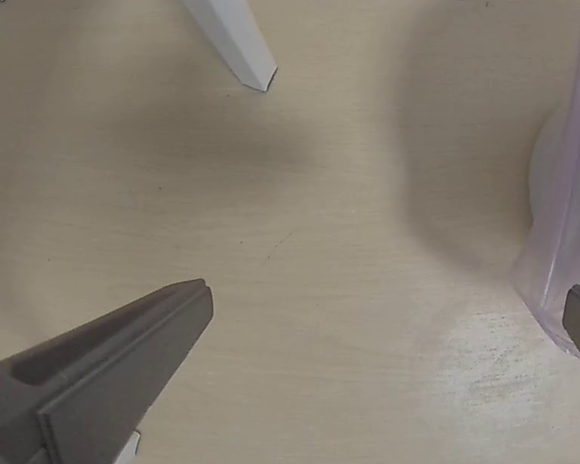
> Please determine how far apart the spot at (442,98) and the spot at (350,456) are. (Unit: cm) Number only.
30.7
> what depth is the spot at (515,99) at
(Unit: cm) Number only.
28.7
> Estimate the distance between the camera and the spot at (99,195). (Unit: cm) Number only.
35.2
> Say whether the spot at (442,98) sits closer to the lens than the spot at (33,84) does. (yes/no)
Yes
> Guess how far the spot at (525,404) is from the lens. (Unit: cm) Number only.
28.8
